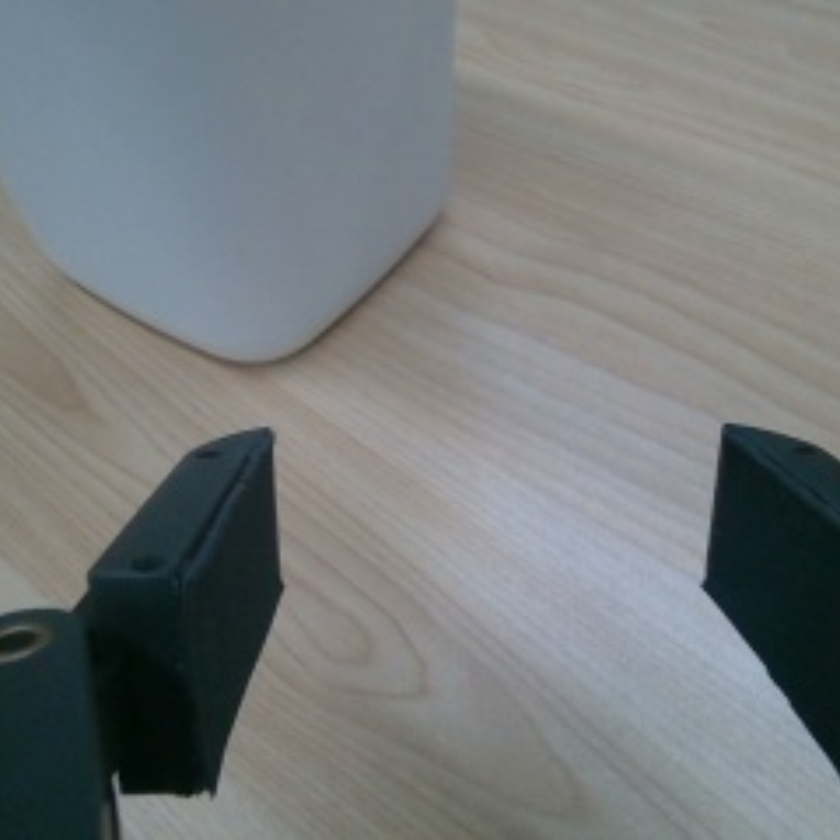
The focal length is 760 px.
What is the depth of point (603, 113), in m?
0.284
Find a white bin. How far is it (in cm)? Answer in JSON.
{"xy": [211, 134], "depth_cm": 15.3}
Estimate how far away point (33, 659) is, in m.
0.061
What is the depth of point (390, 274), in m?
0.232
